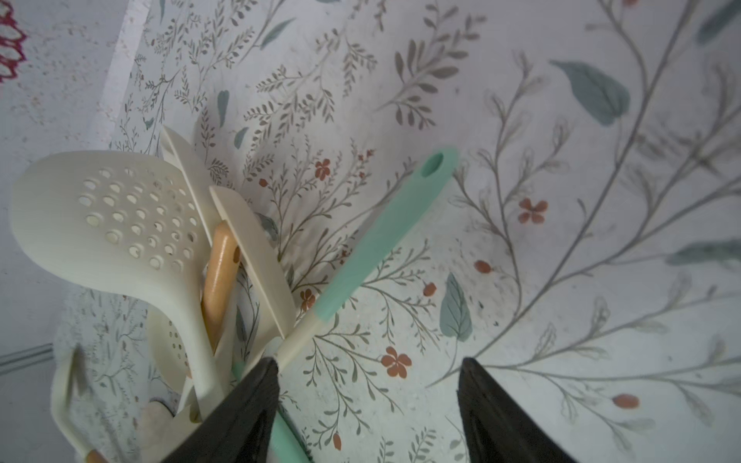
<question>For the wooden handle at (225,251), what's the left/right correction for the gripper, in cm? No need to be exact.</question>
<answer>left by 10 centimeters</answer>
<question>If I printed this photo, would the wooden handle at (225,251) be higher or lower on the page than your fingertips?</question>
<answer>higher</answer>
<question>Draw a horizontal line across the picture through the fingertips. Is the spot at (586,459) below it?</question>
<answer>yes</answer>
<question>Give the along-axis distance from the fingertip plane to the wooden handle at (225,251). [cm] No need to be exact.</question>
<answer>~9 centimeters</answer>
